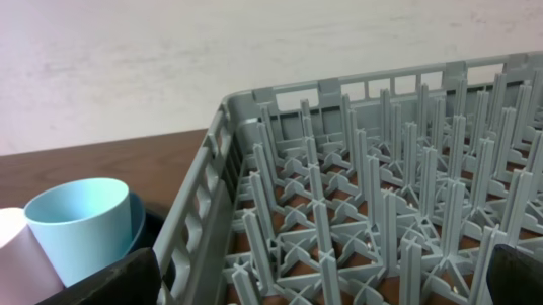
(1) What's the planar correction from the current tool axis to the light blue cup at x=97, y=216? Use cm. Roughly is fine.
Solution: 18 left and 8 down
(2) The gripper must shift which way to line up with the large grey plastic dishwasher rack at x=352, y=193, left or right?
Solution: right
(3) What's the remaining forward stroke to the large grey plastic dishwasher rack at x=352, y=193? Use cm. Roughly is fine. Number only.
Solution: 27
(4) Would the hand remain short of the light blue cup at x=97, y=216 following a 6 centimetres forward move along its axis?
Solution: Yes.
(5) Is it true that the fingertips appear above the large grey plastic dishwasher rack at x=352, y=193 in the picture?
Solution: No.
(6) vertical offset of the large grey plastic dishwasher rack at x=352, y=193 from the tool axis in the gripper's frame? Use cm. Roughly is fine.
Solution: 13 down
